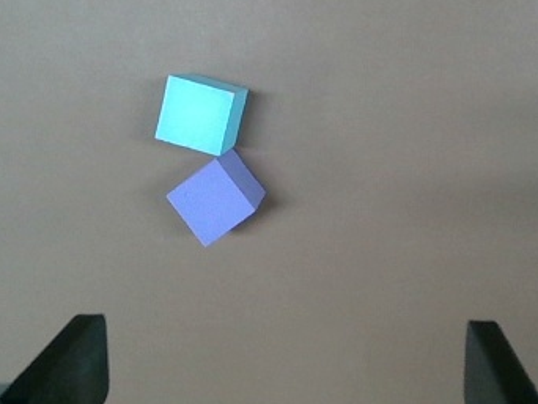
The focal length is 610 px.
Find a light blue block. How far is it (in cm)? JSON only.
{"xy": [203, 107], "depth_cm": 54.1}
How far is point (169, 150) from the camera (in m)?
0.608
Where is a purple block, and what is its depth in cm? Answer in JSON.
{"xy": [221, 194], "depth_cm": 54.7}
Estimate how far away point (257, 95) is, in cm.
59.6
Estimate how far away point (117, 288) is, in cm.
63.0
